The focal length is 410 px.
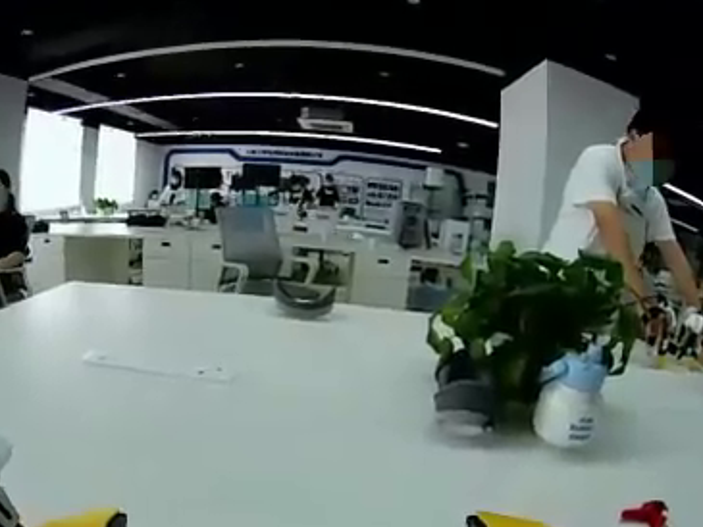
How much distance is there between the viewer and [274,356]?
2.489ft

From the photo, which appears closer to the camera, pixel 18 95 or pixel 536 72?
pixel 536 72

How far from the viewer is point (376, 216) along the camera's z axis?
5.72 m

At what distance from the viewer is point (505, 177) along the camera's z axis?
3.33 m

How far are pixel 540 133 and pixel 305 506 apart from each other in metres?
2.98

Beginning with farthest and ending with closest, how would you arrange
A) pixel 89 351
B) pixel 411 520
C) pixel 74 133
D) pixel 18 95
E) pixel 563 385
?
pixel 74 133
pixel 18 95
pixel 89 351
pixel 563 385
pixel 411 520

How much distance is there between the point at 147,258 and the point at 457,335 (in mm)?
2709

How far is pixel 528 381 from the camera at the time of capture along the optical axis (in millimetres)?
540

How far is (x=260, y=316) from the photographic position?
1.01m

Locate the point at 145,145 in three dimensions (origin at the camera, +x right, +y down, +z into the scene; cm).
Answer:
(-307.1, -195.6, 553.7)

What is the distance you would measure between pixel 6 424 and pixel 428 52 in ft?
13.53

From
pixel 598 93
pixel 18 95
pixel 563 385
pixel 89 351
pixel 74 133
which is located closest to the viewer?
pixel 563 385

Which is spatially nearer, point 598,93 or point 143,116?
point 598,93

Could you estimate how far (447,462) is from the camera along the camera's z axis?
1.538 feet

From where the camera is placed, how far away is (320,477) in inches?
16.18

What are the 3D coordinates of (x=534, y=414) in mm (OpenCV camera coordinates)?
(295, 222, 561)

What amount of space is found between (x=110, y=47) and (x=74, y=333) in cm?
395.0

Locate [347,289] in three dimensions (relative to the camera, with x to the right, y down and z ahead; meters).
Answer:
(-0.029, 0.194, 3.057)

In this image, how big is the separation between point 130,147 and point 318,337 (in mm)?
6116

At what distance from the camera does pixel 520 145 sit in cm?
301.1

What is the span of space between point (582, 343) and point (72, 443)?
0.74m

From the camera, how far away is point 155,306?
99.1 cm

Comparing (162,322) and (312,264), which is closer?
(162,322)
